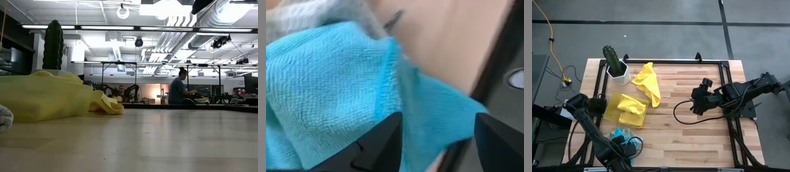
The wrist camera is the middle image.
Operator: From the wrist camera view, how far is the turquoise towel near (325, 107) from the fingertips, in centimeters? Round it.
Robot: 6 cm
